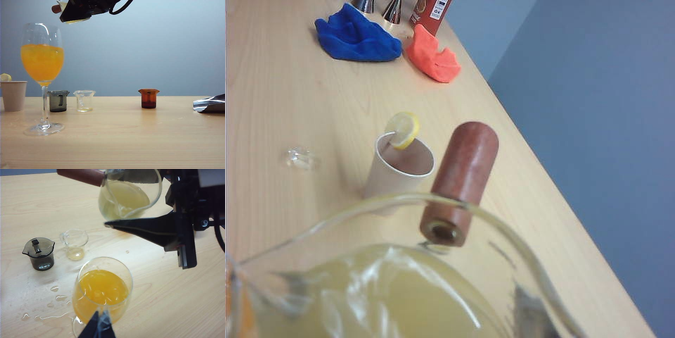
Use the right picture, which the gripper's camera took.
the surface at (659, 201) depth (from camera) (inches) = 58
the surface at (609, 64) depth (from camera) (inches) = 68
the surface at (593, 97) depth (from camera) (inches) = 71
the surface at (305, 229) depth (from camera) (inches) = 14
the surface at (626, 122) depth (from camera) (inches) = 64
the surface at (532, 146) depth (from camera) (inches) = 86
